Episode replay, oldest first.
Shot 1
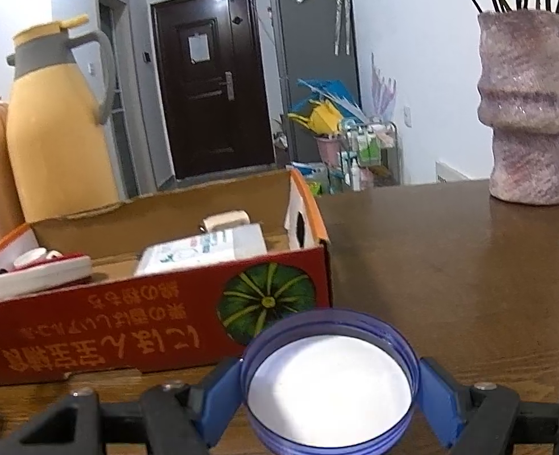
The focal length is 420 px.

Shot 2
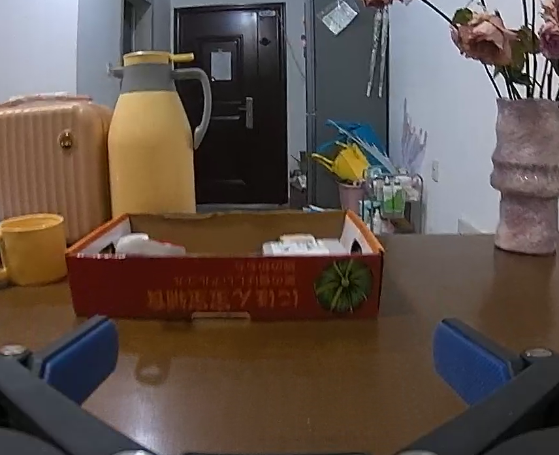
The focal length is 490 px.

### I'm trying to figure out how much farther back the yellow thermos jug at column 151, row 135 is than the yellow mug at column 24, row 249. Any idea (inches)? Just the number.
5.6

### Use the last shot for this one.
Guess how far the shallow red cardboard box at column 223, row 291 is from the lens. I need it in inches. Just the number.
19.2

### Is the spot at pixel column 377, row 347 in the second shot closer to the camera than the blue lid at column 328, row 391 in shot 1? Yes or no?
No

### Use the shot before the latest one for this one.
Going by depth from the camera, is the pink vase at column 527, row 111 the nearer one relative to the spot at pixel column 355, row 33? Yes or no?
Yes

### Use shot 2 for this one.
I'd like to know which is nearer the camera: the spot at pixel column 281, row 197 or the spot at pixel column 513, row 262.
spot at pixel column 513, row 262

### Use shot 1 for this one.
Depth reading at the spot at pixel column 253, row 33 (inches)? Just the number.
171.9

